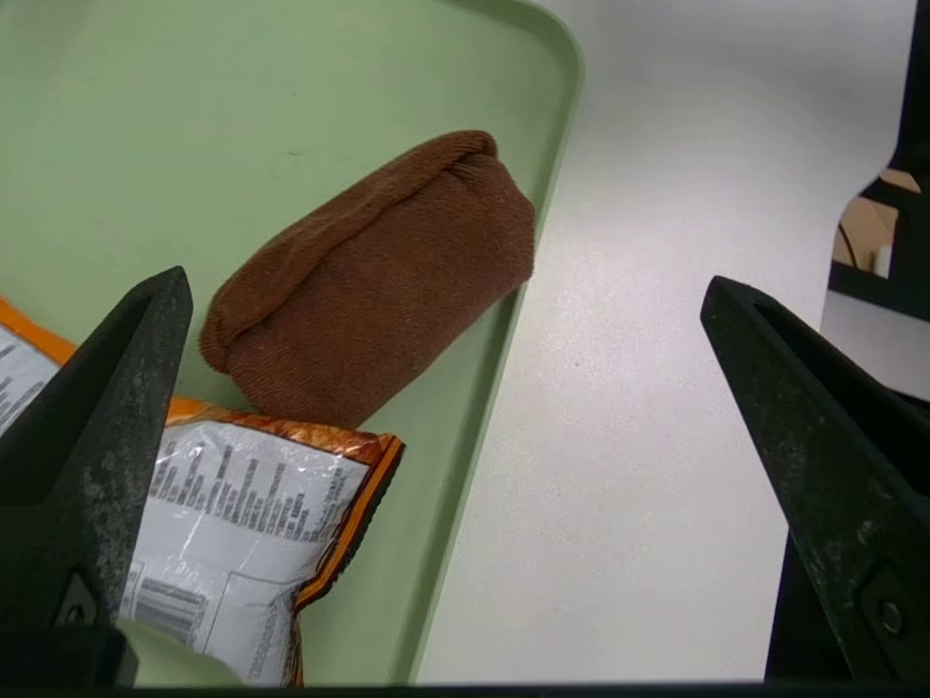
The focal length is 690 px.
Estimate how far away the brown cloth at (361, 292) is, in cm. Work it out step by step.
Actual size ≈ 11.8 cm
Edges: (244, 392), (506, 170)
Size in the image = sqrt((506 - 244)^2 + (392 - 170)^2) = 343 px
Depth = focal length * actual size / size in the image = 690 * 11.8 / 343 = 23.7 cm
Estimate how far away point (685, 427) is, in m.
0.299
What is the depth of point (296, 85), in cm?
31.6
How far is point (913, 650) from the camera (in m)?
0.074
